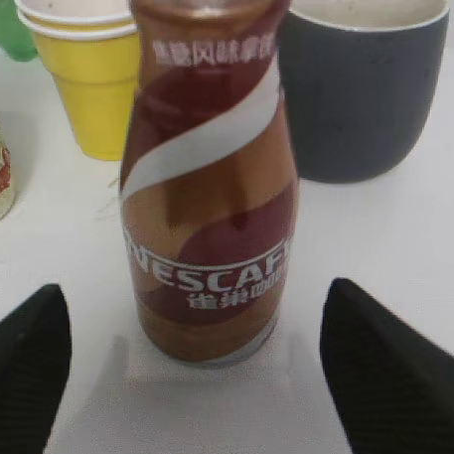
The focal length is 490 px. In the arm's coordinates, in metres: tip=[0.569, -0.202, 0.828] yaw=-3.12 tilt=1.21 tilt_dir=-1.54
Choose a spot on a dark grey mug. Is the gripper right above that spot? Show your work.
Dark grey mug: pixel (362, 60)
Spot straight below the gripper: (200, 424)
Offset right in the image ≈ 0.069 m
Offset up in the image ≈ 0.119 m
Image right, in the arm's axes = (cos(yaw), sin(yaw)) = (cos(-3.12), sin(-3.12)) = (-1.000, -0.022)
Image up, in the arm's axes = (-sin(yaw), cos(yaw)) = (0.022, -1.000)
Move = offset right × image right + offset up × image up = 0.069 × (-1.000, -0.022) + 0.119 × (0.022, -1.000) = (-0.066, -0.121) m
Goal = tip + move = (0.569, -0.202) + (-0.066, -0.121) = (0.503, -0.323) m
Distance to move = √((-0.066)² + (-0.121)²) = 0.138 m
Lined up (within 0.02 m)? 0.138 ≥ 0.02, so no
